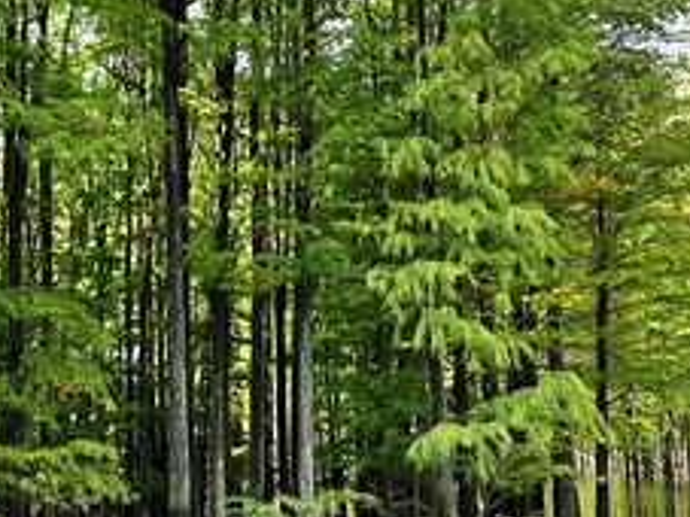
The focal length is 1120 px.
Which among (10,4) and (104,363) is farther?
(104,363)

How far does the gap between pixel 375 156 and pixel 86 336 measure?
5.38 meters

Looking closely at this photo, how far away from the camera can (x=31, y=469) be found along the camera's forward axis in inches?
656

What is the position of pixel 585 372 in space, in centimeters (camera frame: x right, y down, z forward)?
(430, 201, 2149)

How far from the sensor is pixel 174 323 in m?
17.0

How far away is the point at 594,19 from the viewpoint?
1965 centimetres

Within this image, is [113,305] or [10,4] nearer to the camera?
[10,4]

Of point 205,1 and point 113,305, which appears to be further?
point 113,305

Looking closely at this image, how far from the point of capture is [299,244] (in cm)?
1767

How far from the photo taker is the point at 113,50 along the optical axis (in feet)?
57.0

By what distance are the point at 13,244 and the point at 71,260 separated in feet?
20.5

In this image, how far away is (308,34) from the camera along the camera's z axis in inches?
681

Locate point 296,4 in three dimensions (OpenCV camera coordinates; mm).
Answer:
(-809, -4231, 18373)

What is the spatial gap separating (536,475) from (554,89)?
603cm

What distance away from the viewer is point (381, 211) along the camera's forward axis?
19171mm

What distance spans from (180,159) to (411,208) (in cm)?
424

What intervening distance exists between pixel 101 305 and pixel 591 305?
9.60 metres

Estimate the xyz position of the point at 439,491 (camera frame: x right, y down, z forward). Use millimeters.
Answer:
(1306, 3324, 16983)

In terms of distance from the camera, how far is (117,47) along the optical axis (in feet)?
56.7

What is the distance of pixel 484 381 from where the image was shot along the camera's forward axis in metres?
22.0

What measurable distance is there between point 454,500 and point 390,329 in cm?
603
